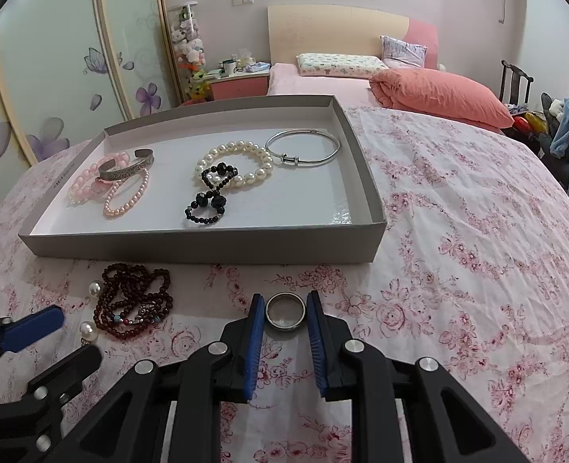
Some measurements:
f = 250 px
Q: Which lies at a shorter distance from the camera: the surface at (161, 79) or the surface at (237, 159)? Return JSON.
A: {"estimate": "surface at (237, 159)"}
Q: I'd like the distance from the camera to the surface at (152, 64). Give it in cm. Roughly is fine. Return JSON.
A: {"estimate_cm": 137}
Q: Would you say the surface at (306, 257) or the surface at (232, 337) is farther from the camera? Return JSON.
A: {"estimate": "surface at (306, 257)"}
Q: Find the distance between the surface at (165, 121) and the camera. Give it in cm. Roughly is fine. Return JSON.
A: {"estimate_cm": 27}
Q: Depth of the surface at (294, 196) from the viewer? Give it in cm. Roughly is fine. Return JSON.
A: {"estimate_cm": 18}
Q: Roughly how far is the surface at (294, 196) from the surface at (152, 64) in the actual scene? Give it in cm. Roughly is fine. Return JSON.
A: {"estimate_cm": 203}
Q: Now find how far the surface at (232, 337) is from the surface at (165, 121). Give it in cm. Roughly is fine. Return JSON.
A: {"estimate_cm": 29}
